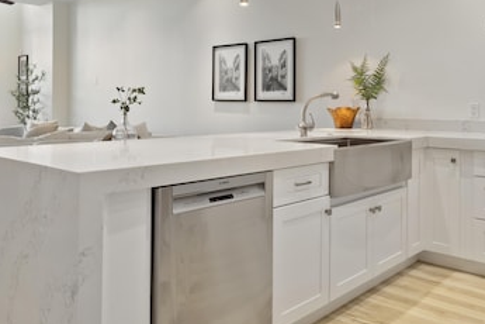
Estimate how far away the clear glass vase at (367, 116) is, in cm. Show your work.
Edge pixels: (368, 100), (368, 129)
True span ≈ 27.2 cm
Span in pixels = 129 − 100 = 29 px
Focal length ≈ 460 px
Distance = focal length × true span / span in pixels = 460 × 27.2 / 29 = 431.4 cm
